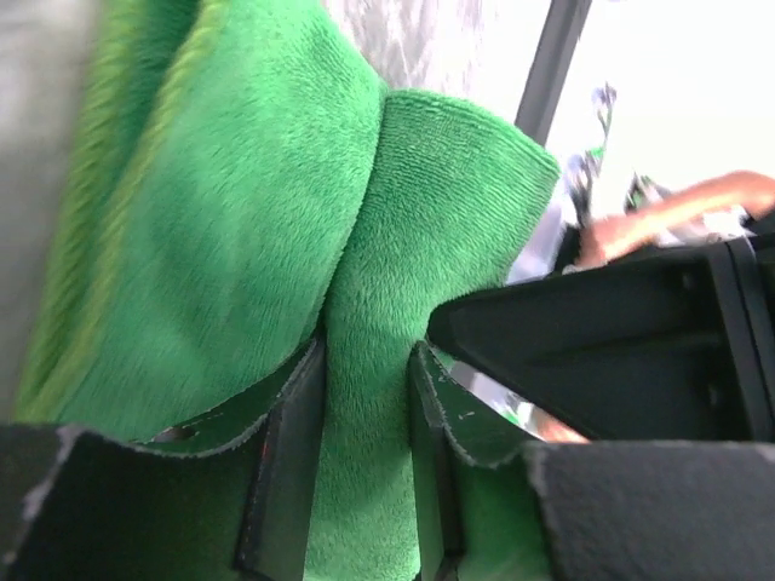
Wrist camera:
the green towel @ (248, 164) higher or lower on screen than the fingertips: higher
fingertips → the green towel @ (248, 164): 7 cm
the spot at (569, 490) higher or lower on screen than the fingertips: lower
